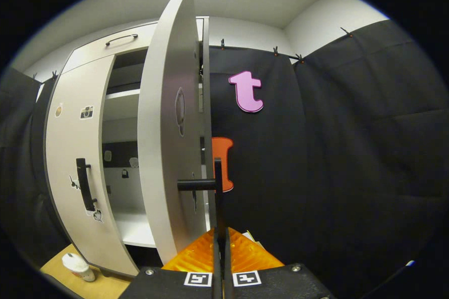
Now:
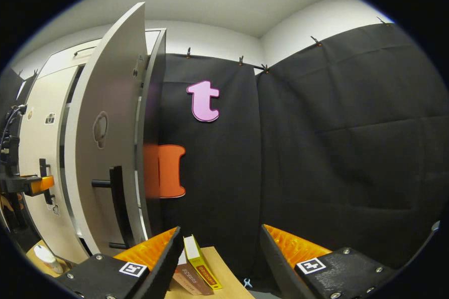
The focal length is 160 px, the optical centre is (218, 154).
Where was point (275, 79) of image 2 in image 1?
[314, 69]
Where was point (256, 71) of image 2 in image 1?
[292, 62]
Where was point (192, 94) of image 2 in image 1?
[234, 84]
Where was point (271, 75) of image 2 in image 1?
[307, 65]
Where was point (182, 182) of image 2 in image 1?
[230, 175]
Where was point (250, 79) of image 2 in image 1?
[289, 69]
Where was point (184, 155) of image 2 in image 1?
[232, 148]
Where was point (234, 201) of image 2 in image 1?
[282, 194]
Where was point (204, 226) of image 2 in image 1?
[251, 221]
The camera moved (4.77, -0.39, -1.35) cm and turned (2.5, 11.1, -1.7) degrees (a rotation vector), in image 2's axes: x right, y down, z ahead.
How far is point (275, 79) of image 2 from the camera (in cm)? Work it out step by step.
In image 1: (314, 69)
Lens distortion: too large to triangulate
Depth ≈ 50.6 cm
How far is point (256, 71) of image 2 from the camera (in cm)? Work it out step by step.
In image 1: (292, 62)
Lens distortion: too large to triangulate
Depth ≈ 56.5 cm
